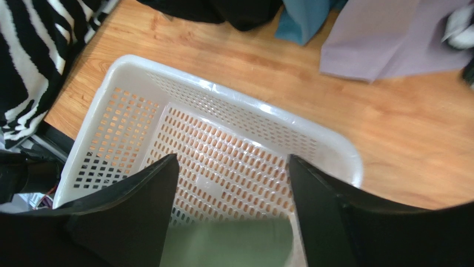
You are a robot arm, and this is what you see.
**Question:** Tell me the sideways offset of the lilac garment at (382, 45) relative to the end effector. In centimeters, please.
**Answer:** right: 17.7 cm

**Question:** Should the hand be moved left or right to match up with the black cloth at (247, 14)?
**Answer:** right

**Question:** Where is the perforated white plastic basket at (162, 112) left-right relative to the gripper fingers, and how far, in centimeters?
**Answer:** left: 12.2 cm

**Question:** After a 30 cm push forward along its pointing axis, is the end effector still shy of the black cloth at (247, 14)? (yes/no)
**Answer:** no

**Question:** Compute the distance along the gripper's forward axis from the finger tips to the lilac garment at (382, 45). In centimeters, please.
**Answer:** 17.8 cm

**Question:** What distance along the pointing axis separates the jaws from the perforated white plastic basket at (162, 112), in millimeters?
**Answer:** 202 mm

